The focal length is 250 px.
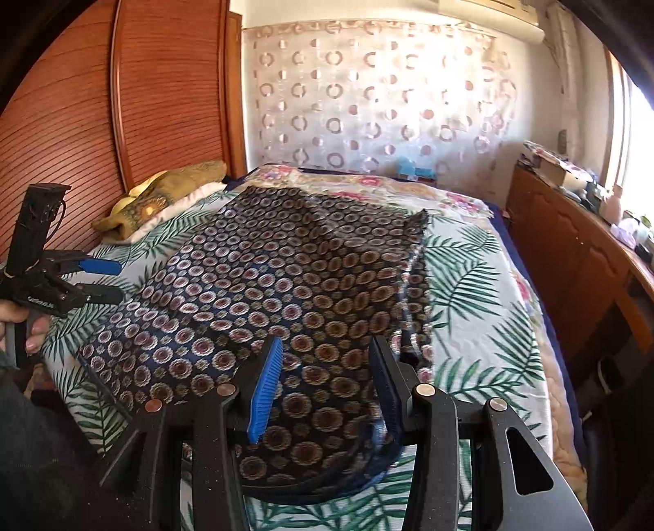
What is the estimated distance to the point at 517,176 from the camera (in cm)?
143.4

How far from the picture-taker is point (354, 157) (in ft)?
6.270

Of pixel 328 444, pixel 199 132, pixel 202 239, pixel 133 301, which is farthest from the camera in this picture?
pixel 199 132

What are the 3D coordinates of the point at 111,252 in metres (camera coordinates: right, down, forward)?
(-0.371, -0.050, 0.326)

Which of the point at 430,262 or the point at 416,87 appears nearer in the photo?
the point at 430,262

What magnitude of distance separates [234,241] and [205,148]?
3.720 ft

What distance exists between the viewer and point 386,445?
0.111m

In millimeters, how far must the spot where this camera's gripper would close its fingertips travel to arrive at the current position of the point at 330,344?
49

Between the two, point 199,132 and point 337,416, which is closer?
point 337,416

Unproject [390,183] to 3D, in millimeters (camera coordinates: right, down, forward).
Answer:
(364, -547, 1317)

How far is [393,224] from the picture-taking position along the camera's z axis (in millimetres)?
296

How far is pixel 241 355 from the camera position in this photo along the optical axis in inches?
6.65

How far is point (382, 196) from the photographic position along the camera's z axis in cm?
117.2

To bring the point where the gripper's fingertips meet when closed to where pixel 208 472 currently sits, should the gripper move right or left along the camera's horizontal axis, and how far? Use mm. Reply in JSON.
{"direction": "left", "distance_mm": 28}

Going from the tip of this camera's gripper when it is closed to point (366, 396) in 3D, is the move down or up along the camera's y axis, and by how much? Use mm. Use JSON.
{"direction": "down", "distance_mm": 32}

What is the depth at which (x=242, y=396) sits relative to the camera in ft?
0.245

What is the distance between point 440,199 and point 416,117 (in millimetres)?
916

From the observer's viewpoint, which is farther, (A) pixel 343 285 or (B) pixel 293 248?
(B) pixel 293 248

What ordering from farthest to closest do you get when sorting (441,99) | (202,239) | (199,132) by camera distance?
(441,99) → (199,132) → (202,239)

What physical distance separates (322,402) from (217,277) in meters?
0.166

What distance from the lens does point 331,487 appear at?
0.098 metres

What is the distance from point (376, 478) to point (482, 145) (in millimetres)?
2146

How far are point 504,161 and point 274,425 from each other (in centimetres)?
223.1

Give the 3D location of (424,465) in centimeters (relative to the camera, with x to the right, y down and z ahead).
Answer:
(2.4, 4.4, 4.6)

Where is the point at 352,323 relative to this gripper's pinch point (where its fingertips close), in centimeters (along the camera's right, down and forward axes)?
(1.9, -0.5, 6.0)

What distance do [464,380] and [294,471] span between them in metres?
0.140

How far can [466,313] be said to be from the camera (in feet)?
0.740
